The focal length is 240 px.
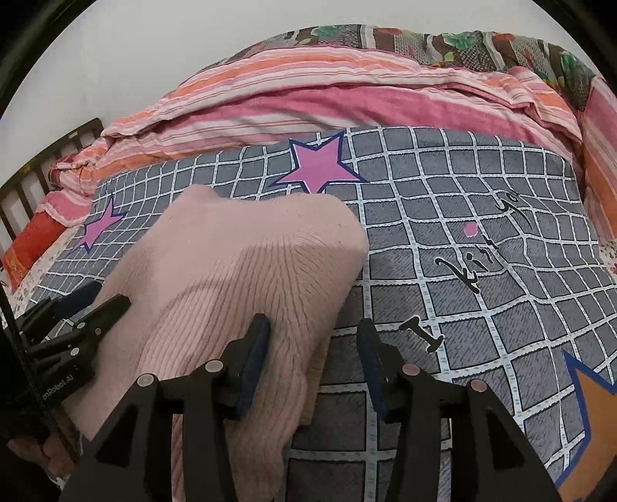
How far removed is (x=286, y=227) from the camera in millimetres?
168

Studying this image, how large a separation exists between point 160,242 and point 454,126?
1.248ft

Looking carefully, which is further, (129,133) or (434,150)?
(129,133)

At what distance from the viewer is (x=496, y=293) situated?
138mm

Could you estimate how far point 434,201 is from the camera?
0.756 ft

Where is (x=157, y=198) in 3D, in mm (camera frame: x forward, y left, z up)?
(347, 277, 116)

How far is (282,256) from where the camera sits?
14.4cm

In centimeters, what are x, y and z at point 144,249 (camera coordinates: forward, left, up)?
(17.9, 15.5, 1.3)

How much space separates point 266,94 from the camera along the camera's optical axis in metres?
0.293

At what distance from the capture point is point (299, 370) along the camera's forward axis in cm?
9.9

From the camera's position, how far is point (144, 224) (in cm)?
31.5

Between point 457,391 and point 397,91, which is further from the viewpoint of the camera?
point 397,91

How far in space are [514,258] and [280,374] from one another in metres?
0.210

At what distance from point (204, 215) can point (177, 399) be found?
0.626 feet

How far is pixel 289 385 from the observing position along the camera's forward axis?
9.3cm

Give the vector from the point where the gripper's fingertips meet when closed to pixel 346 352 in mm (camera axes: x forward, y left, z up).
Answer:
(0, -18, -15)

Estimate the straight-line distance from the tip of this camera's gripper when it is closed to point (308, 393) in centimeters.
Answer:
3.7

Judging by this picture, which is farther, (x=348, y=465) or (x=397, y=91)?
(x=397, y=91)

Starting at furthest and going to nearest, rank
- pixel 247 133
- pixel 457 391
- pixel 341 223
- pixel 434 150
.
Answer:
pixel 247 133 > pixel 434 150 > pixel 341 223 > pixel 457 391

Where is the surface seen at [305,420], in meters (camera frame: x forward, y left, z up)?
(0.099, 0.004, -0.077)

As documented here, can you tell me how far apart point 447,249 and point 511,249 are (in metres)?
0.071

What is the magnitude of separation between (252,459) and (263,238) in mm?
132

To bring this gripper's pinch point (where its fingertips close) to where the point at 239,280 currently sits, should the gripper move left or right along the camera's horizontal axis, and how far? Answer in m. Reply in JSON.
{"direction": "left", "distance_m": 0.044}

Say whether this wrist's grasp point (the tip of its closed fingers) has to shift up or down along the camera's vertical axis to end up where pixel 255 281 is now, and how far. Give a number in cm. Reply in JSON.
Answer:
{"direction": "up", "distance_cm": 2.6}

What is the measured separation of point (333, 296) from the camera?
0.128 m

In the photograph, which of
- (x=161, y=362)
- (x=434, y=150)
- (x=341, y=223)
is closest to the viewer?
(x=161, y=362)
